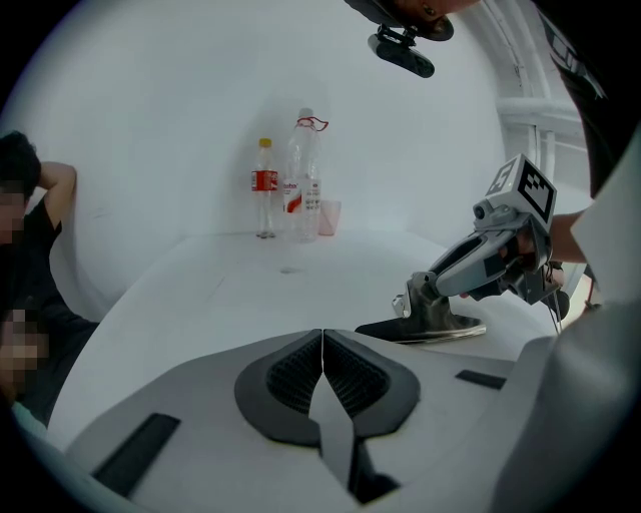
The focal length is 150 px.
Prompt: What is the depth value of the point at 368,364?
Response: 6.6 centimeters.

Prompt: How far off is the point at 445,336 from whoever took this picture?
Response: 14.0 centimeters.

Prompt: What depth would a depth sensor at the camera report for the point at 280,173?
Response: 39.6 centimeters.

